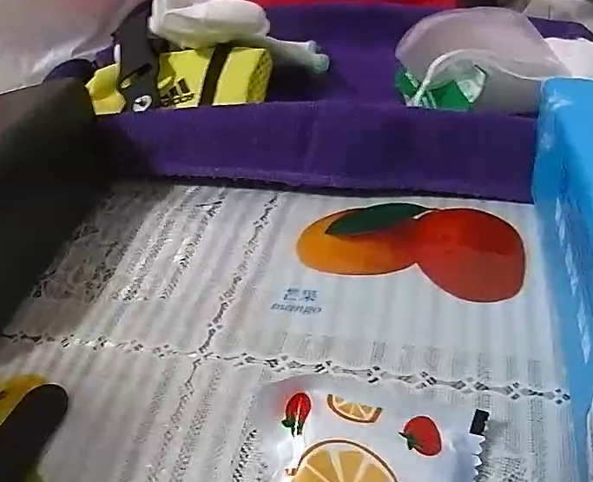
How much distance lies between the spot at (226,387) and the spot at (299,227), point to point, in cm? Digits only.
7.8
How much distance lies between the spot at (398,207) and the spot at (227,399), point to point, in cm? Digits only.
10.7
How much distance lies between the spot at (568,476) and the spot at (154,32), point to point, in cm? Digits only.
30.7
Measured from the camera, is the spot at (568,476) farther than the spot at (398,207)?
no
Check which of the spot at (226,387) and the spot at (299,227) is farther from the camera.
spot at (299,227)
